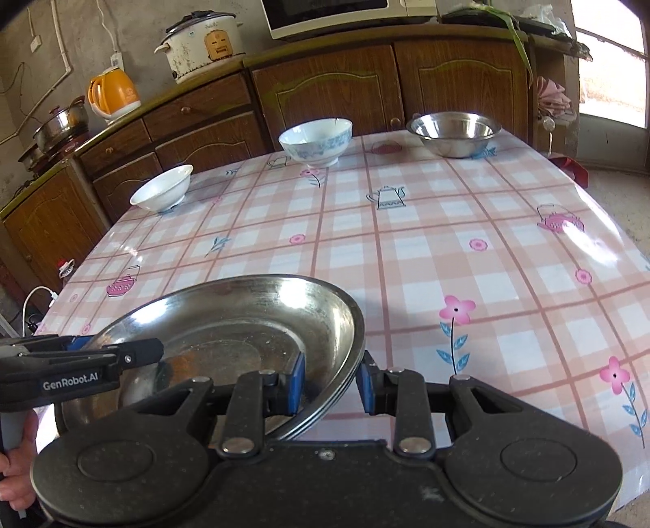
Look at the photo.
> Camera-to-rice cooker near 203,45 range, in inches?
26.6
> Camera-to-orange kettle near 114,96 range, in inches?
29.5
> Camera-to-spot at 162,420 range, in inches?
2.4
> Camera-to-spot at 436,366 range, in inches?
7.9
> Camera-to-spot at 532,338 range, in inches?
7.5
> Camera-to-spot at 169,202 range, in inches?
20.9
